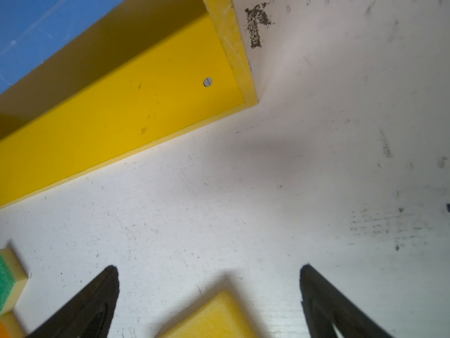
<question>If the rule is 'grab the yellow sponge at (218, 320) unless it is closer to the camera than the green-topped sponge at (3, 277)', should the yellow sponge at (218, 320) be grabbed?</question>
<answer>no</answer>
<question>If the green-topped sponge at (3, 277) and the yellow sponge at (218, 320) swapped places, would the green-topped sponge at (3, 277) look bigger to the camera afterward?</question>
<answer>yes</answer>
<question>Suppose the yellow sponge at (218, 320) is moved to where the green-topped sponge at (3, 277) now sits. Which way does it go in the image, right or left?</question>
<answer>left</answer>
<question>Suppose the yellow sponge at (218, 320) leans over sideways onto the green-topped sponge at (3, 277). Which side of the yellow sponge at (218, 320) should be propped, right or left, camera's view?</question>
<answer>left</answer>
